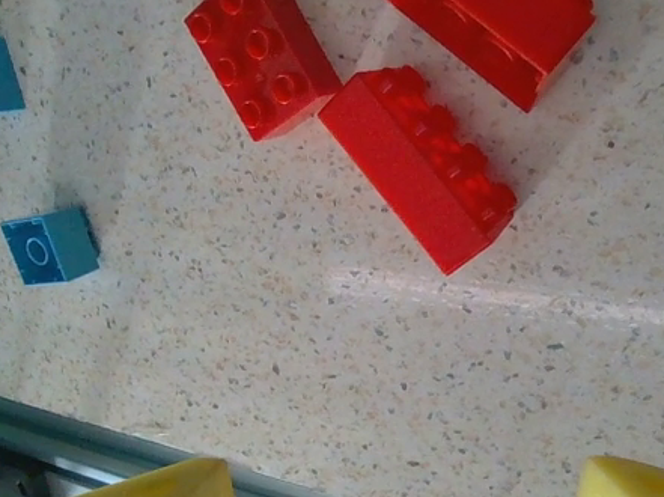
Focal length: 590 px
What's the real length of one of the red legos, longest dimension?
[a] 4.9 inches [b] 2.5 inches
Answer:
b
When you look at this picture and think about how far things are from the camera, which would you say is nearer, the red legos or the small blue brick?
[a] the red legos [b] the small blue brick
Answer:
a
